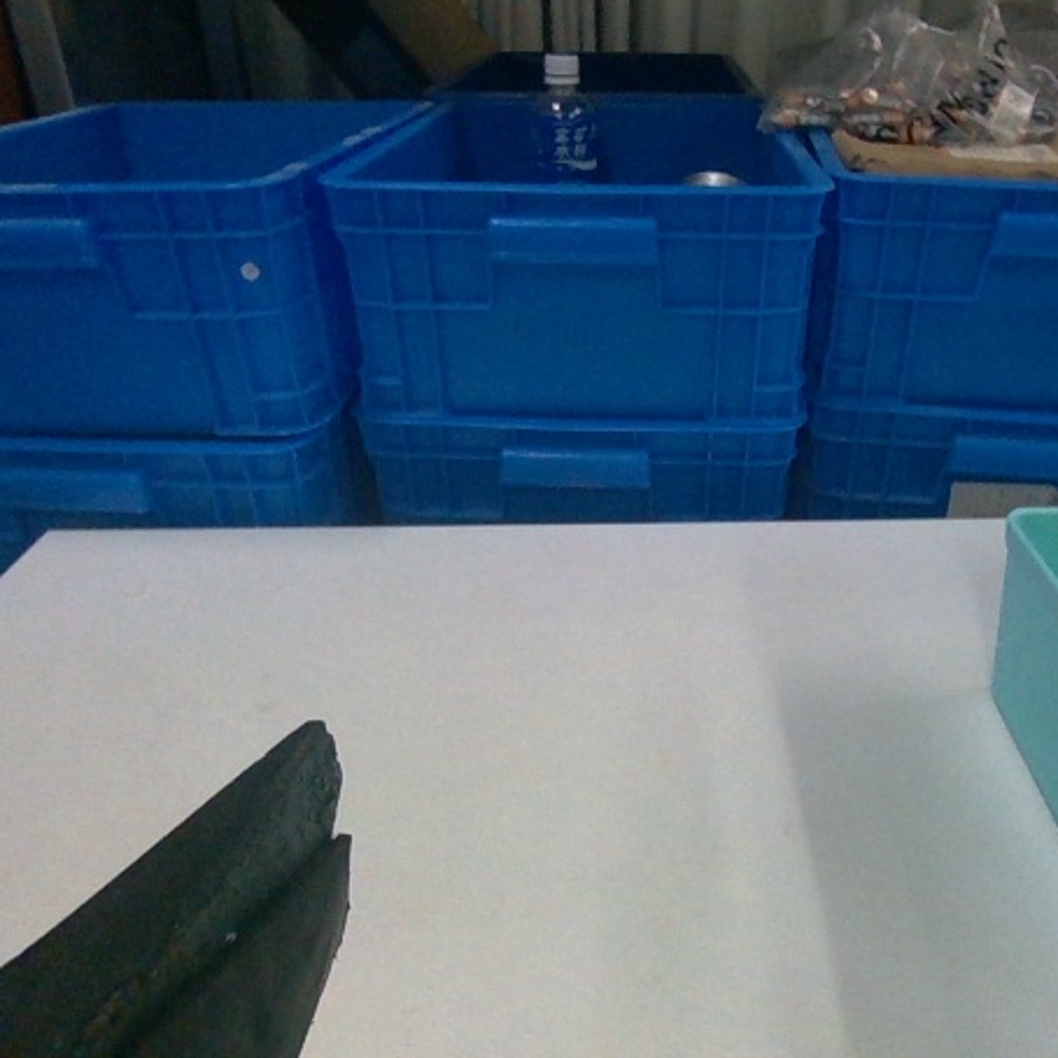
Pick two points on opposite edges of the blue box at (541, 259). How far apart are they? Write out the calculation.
Actual size ≈ 29.2 cm
Endpoints: (348, 259), (812, 259)
Size in the image = 812 − 348 = 464 px
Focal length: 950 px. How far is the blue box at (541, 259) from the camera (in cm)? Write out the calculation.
Distance from the camera = focal length × actual size / size in the image = 950 × 29.2 / 464 = 59.8 cm
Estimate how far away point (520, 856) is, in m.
0.396
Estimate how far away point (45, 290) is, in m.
0.560
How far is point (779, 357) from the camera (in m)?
0.628
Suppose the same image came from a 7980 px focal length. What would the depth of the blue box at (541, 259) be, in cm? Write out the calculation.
Distance from the camera = focal length × actual size / size in the image = 7980 × 29.2 / 464 = 502.2 cm
